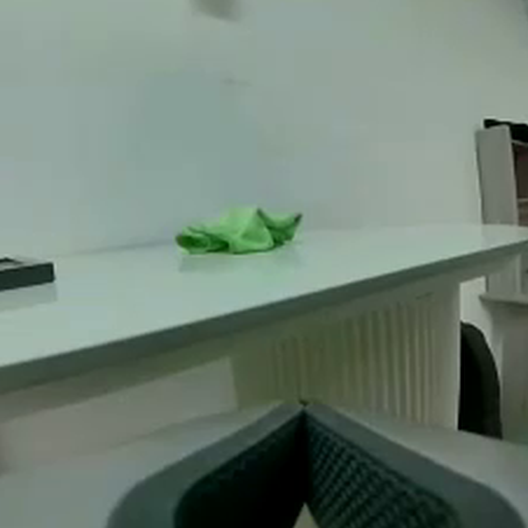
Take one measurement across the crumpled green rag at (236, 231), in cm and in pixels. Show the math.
True size ≈ 13.9 cm
Edge pixels: (175, 237), (299, 225)
Apparent size = √((299 − 175)² + (237 − 225)²) = 125 px
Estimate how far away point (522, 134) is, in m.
1.122
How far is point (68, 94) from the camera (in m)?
0.509
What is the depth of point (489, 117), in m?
1.233
